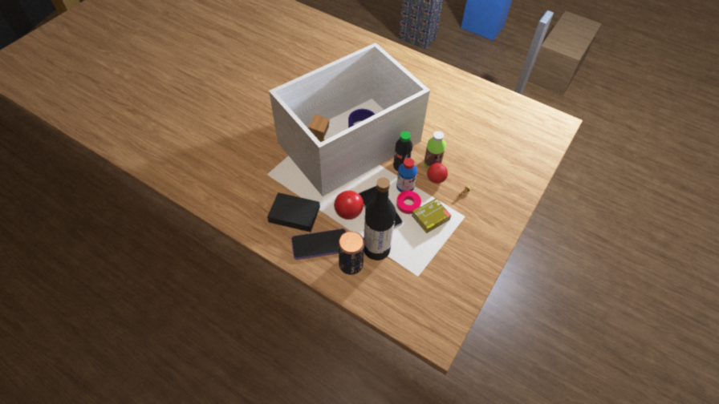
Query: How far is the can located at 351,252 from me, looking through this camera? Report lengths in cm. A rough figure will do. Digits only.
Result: 123
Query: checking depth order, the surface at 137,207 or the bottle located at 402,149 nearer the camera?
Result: bottle located at 402,149
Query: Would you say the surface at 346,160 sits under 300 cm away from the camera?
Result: yes
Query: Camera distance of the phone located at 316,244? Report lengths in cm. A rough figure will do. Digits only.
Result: 137
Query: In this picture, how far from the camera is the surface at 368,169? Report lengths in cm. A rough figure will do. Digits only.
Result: 153
